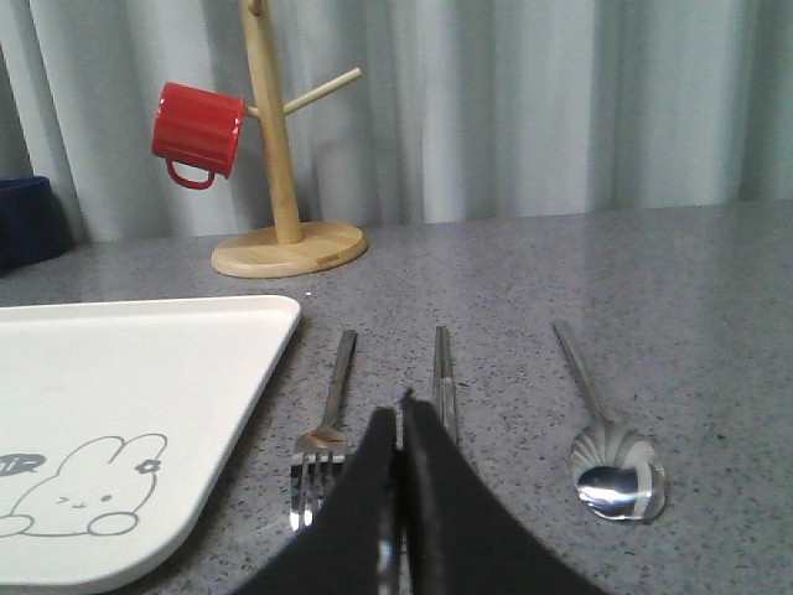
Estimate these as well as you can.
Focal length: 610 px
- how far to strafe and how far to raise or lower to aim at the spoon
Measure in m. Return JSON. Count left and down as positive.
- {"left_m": -0.088, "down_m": 0.091}
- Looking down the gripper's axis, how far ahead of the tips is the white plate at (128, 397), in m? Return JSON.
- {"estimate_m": 0.211}
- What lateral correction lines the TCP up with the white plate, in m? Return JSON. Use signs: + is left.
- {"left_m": 0.158}
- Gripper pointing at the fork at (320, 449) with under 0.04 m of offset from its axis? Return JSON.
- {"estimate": false}
